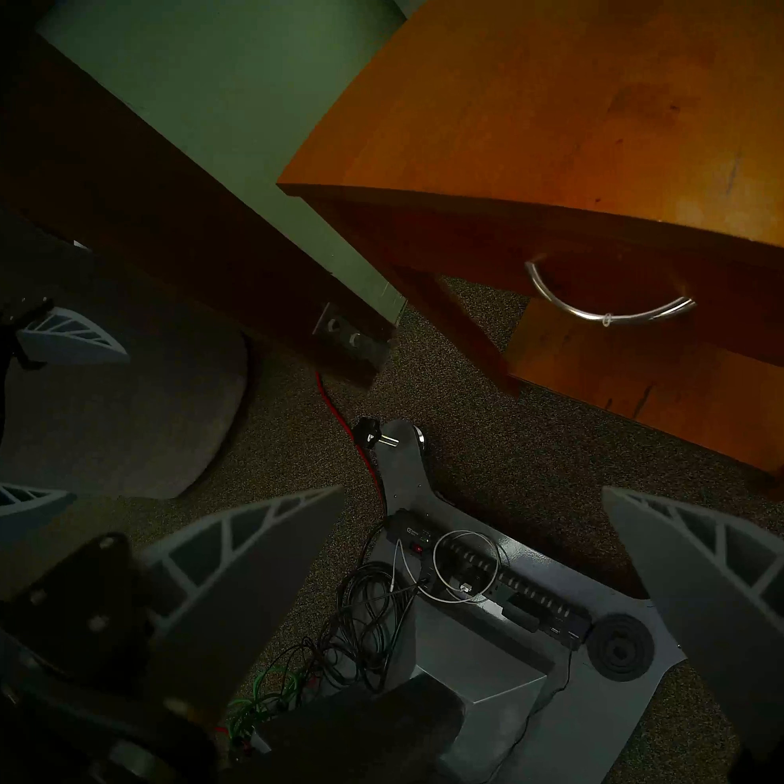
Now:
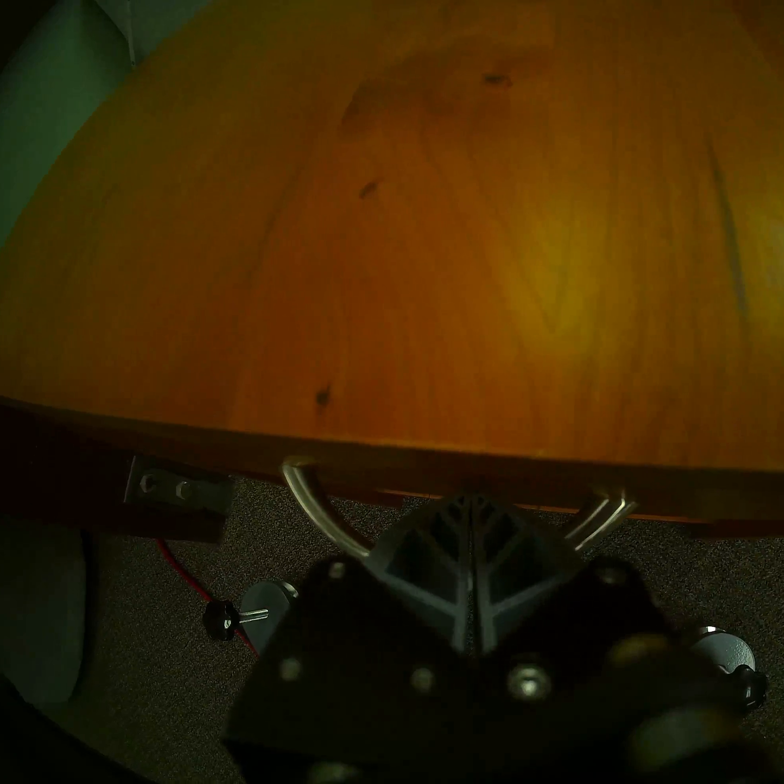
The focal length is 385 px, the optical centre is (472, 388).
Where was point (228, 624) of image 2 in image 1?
[370, 438]
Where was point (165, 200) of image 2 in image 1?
[516, 122]
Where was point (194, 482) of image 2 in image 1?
[363, 336]
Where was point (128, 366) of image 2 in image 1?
[511, 185]
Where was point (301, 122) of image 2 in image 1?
[587, 104]
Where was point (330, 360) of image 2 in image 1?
[600, 192]
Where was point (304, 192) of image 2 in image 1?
[591, 137]
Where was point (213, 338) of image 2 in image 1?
[554, 180]
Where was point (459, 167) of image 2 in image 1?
[652, 141]
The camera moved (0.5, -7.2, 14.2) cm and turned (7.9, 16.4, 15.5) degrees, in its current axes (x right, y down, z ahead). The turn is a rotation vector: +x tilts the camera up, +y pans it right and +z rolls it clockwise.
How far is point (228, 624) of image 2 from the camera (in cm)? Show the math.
In image 1: (370, 438)
Lens distortion: too large to triangulate
Depth ~ 46.4 cm
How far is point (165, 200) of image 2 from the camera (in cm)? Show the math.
In image 1: (516, 122)
Lens distortion: too large to triangulate
Depth ~ 9.0 cm
